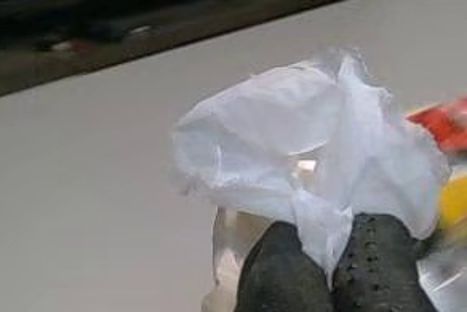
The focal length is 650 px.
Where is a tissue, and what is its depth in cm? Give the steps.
Position in the image: (303, 148)
Endpoints: (262, 216), (390, 98)
Apparent size = sqrt((390 - 262)**2 + (216 - 98)**2) = 174 px
Physical size ~ 2.8 cm
Depth = focal length * physical size / apparent size = 650 * 2.8 / 174 = 10.5 cm
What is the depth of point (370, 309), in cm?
7.3
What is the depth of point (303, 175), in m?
0.10
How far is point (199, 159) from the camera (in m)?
0.10
